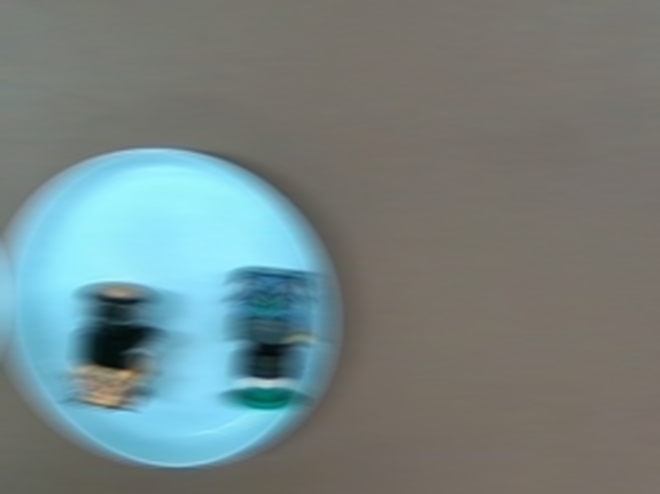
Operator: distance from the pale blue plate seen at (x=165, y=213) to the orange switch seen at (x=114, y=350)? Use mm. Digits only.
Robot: 83
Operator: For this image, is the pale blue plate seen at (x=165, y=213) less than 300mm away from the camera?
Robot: Nope
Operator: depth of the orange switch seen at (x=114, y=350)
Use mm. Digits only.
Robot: 543
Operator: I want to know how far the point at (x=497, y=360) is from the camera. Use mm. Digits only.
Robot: 543
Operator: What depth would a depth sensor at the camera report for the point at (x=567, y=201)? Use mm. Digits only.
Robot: 525
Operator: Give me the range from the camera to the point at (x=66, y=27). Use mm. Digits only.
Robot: 555
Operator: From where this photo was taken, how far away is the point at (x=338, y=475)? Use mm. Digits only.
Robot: 567
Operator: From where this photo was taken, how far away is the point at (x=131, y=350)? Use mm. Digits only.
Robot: 542
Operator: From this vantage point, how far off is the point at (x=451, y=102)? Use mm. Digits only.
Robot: 528
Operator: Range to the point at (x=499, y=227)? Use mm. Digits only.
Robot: 533
